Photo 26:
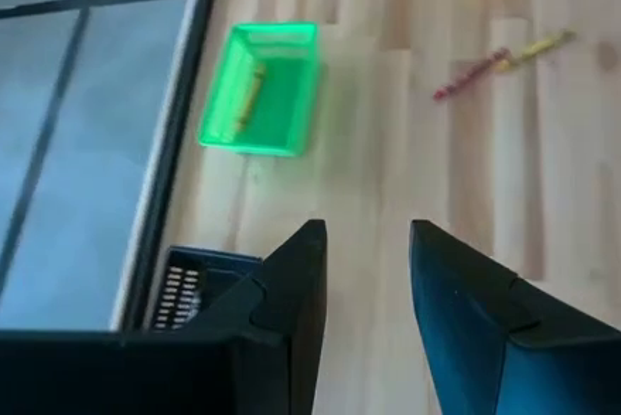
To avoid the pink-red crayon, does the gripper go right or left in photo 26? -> left
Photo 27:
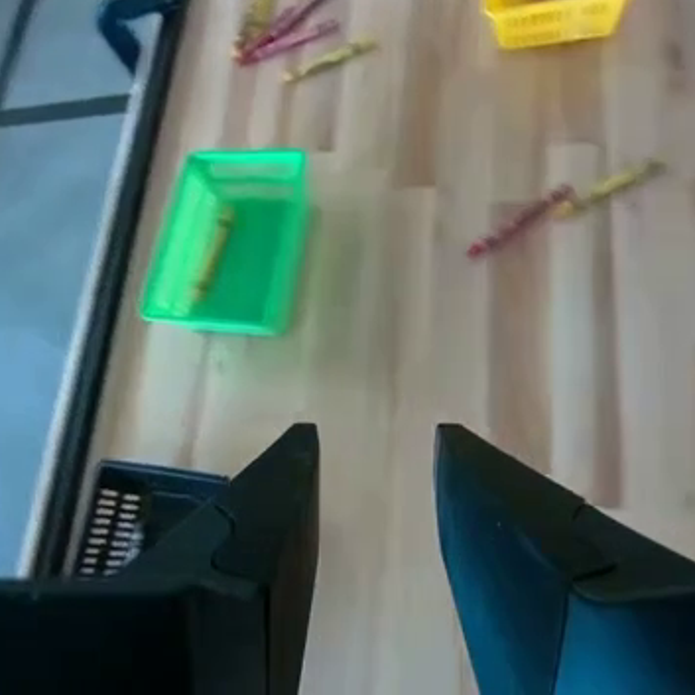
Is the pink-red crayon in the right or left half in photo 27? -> right
